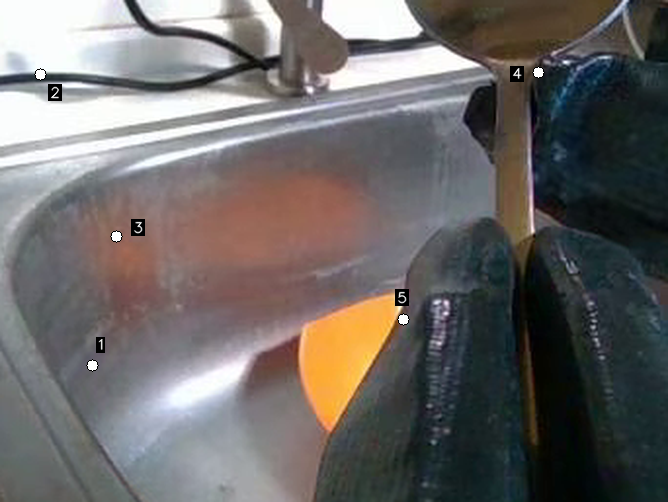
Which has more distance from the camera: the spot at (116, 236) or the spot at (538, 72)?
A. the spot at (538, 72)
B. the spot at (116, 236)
B.

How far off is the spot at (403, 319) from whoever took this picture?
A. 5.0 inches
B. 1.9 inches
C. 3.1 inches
C.

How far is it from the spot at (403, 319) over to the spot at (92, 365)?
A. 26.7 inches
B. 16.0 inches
B.

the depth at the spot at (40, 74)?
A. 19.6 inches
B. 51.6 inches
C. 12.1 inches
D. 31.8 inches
A.

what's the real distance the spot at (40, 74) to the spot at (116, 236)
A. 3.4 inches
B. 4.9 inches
B.

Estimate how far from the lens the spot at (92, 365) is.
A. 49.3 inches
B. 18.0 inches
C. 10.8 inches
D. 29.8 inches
B.

